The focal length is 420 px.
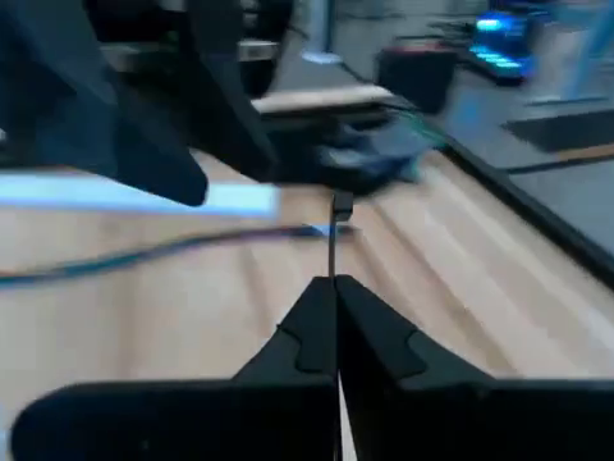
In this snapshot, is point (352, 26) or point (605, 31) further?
point (352, 26)

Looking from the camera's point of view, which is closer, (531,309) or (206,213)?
(531,309)

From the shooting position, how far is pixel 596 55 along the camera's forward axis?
9.856ft

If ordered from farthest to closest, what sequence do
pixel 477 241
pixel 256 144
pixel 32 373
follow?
pixel 477 241 → pixel 32 373 → pixel 256 144

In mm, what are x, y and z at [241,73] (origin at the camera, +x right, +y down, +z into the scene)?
(-25, -60, 157)

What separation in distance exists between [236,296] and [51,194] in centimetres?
26.9

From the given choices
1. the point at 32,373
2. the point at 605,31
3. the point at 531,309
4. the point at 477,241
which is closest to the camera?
the point at 32,373

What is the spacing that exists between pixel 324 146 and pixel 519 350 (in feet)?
1.080

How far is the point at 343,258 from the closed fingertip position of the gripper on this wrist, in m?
0.297

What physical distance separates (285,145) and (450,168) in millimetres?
220

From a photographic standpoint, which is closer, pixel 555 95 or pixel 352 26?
pixel 555 95

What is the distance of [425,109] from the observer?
256.4cm

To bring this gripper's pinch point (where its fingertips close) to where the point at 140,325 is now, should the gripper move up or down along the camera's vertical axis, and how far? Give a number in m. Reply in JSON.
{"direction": "down", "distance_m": 0.058}

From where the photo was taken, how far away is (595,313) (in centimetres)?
35.9

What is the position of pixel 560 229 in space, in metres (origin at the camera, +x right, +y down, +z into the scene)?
(0.264, -0.001, 0.434)

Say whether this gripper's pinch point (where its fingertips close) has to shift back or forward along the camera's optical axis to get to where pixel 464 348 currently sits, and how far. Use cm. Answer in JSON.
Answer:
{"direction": "forward", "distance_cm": 21.6}

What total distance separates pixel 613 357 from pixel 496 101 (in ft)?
9.631

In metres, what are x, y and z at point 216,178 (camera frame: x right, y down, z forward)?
(-0.111, -0.064, 0.511)

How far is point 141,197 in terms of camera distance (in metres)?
0.467

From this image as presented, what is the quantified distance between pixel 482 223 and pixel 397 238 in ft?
0.342

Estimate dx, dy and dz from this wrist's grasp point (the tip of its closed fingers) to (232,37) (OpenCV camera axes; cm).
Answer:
(-3.8, -9.3, 5.0)

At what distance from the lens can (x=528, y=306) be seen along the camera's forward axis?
362 millimetres

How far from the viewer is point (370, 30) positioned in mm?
3940

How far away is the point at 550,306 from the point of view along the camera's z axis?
1.189 feet

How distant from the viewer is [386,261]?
40.2 centimetres

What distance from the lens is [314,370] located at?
0.201 feet

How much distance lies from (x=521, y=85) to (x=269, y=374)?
368.8 centimetres
